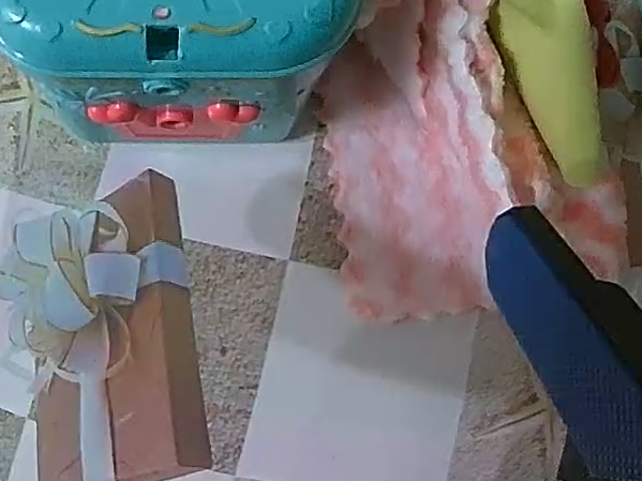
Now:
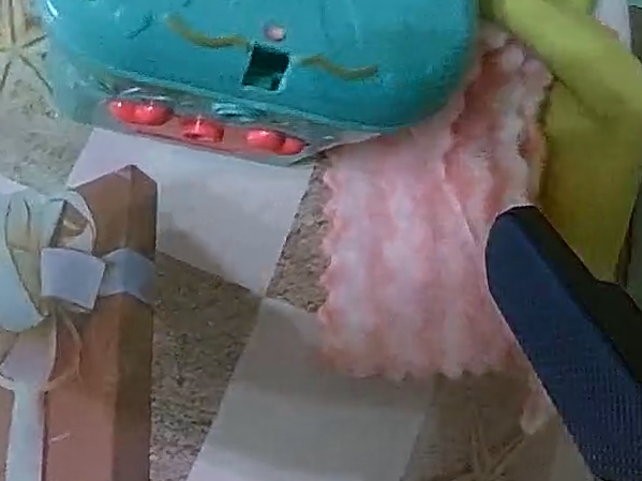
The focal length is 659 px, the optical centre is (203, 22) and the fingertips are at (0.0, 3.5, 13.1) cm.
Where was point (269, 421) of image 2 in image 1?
[314, 377]
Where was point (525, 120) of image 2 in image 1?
[470, 41]
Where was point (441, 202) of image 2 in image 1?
[442, 143]
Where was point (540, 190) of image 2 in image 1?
[503, 100]
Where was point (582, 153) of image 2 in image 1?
[536, 58]
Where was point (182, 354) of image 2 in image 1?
[222, 326]
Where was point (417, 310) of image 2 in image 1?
[441, 249]
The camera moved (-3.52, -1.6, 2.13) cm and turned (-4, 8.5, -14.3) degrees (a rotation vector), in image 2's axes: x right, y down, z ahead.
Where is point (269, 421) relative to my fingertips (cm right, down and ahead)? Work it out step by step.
In image 1: (314, 377)
Lens distortion: noticeable, but triangulation still works here
With the camera's turn undone = (314, 377) rotated by (4, -8.5, 14.3) degrees = (132, 322)
Shift in x = 132 − 269 = -137 px
Pixels from centre = 132 − 203 = -71 px
Depth = (focal length × move right − pixels from centre × move ahead) / shift = (659 × (-3.52) − (-71) × 2.13) / (-137) = (-2319.68 − (-151.23)) / (-137) = -2168.45 / (-137) = 15.8 cm
Right of the camera ≈ 1.8 cm
Down from the camera ≈ 11.0 cm
Offset = (right, down, depth) − fingertips = (1.8, 11.0, 15.8) − (0.0, 3.5, 13.1) = (1.8, 7.5, 2.7) cm
Is that point where the fingertips would close? no
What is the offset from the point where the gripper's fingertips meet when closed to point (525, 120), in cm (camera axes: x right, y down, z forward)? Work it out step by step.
In image 1: (470, 41)
Lens distortion: too large to triangulate
Depth by eye ≈ 14.3 cm
Right of the camera ≈ 7.7 cm
Down from the camera ≈ 2.3 cm
Offset = (right, down, depth) − fingertips = (7.7, 2.3, 14.3) − (0.0, 3.5, 13.1) = (7.7, -1.2, 1.2) cm
Is that point where the fingertips would close? no
